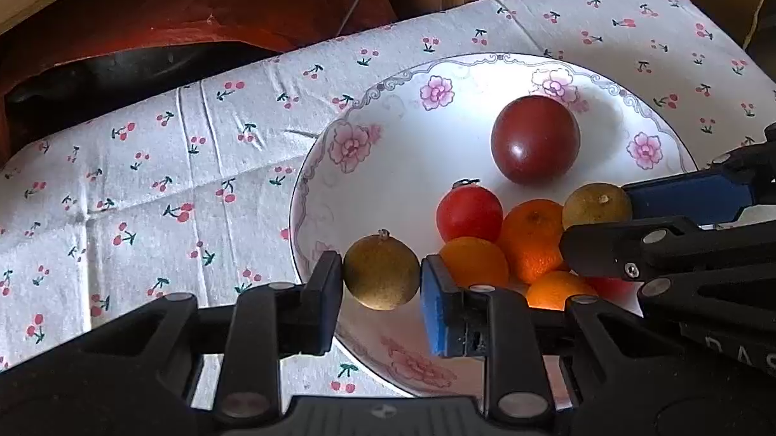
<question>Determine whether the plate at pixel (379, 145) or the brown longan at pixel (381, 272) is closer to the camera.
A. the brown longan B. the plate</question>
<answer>A</answer>
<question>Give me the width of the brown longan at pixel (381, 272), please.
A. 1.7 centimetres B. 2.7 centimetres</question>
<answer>B</answer>
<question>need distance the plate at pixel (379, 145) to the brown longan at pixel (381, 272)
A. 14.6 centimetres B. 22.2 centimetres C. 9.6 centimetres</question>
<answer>C</answer>
